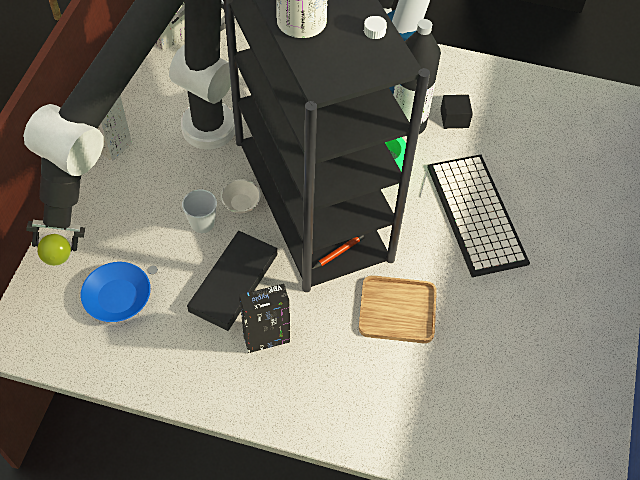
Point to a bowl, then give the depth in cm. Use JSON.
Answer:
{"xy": [240, 196], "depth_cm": 192.6}

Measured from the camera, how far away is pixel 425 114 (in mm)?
1988

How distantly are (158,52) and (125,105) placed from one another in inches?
7.32

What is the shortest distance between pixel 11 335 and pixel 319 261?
25.14 inches

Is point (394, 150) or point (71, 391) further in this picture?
point (394, 150)

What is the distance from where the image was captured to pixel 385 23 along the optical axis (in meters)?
1.406

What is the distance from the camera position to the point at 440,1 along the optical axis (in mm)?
3313

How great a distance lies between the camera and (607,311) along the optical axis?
179.7 centimetres

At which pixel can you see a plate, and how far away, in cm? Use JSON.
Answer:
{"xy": [115, 291], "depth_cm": 178.9}

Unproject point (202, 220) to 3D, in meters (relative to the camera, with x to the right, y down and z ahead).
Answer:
(-0.247, -0.041, 1.820)

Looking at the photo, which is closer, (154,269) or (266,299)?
(266,299)

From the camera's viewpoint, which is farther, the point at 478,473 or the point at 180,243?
the point at 180,243

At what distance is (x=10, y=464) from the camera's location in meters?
2.282

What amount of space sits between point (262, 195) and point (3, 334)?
61.5cm

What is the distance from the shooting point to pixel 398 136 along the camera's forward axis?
4.882ft

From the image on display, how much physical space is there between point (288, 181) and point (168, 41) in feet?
2.033

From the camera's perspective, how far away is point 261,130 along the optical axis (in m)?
1.840

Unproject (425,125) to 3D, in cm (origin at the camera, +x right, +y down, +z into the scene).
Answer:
(24.8, -26.9, 203.4)

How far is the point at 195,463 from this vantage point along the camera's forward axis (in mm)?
2321
